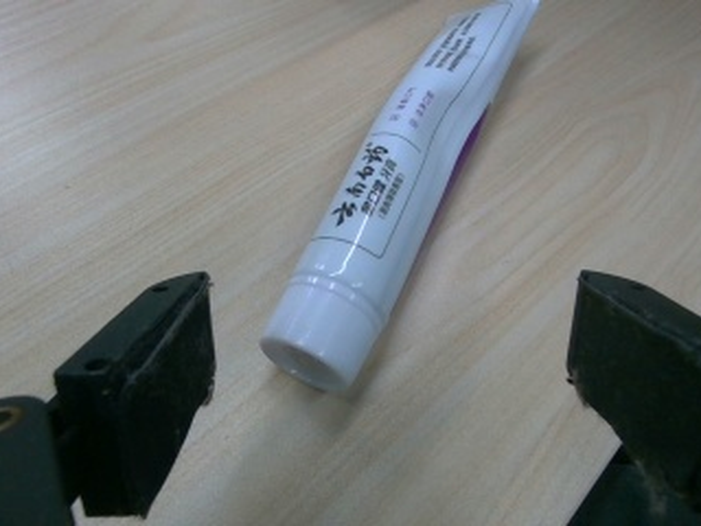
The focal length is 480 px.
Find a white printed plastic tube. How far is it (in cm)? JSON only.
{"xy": [329, 316], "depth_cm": 11.7}
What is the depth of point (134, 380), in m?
0.06
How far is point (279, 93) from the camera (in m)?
0.20
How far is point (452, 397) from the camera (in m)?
0.14
